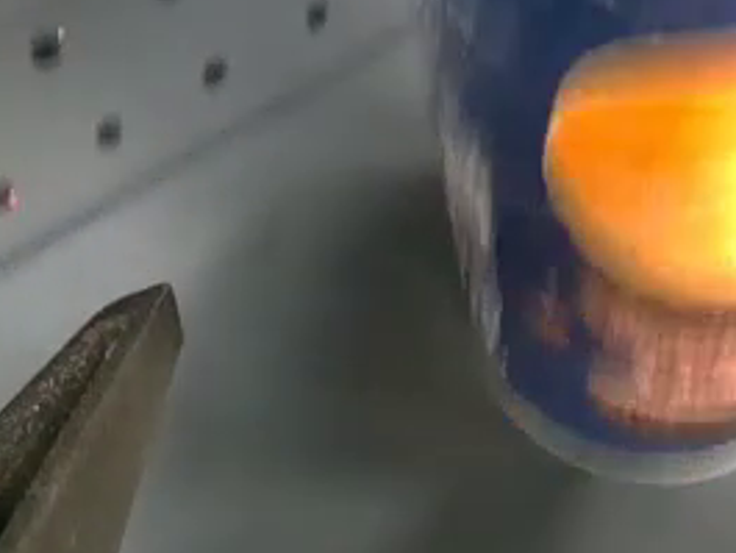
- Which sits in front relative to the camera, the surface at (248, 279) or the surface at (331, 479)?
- The surface at (331, 479).
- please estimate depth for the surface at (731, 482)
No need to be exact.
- 6 inches.
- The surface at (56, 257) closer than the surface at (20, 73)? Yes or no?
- No.
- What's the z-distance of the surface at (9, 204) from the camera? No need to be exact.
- 8 inches.
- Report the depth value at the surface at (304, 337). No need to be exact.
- 7 inches.
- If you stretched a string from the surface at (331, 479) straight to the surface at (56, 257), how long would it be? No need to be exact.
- 3 inches.
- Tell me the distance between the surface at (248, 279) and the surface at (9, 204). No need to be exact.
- 2 inches.
